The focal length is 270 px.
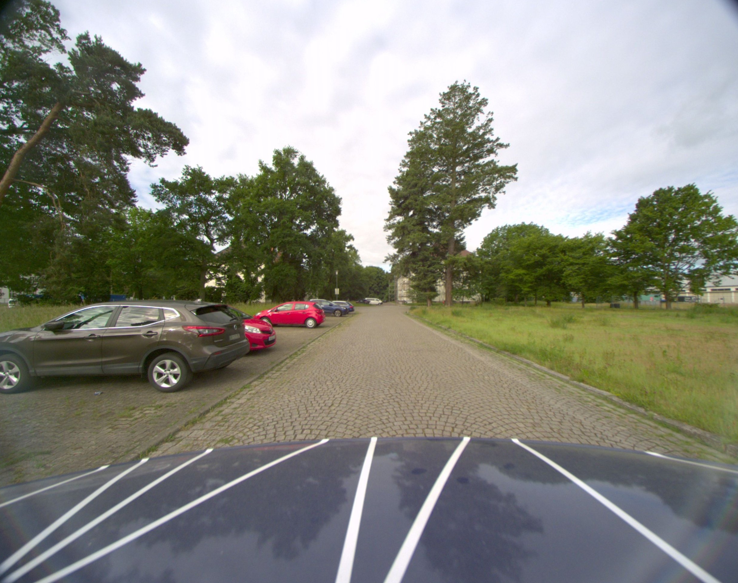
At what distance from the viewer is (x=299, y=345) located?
10131 millimetres

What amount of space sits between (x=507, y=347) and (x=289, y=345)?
24.8ft

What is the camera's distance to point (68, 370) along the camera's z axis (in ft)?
15.2

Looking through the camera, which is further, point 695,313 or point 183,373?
point 695,313

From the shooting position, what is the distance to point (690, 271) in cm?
2357

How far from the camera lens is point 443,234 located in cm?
3374

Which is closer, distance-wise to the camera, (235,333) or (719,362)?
(235,333)

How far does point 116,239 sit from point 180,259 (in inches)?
1014

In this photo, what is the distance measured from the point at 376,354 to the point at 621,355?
6.90 meters

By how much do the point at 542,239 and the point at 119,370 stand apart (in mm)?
46756

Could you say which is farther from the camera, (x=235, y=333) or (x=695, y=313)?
(x=695, y=313)

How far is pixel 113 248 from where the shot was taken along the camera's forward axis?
47.4 m

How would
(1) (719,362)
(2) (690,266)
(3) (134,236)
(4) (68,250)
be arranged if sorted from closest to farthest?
(1) (719,362), (4) (68,250), (2) (690,266), (3) (134,236)

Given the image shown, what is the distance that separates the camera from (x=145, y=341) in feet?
15.3

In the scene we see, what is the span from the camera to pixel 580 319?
59.0ft

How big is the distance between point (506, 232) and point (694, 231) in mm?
35715

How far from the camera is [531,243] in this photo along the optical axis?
41506 mm

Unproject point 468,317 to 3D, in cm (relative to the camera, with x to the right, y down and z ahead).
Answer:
(756, 200, 2054)

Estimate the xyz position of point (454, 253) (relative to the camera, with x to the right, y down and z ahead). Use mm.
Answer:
(11432, -5047, 36283)

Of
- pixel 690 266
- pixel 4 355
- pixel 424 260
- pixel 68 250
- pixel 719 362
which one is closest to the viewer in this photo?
pixel 4 355

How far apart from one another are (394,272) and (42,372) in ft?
124

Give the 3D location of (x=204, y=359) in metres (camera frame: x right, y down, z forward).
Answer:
(-2.85, 1.18, 4.79)

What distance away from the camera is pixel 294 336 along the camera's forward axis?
41.2 ft
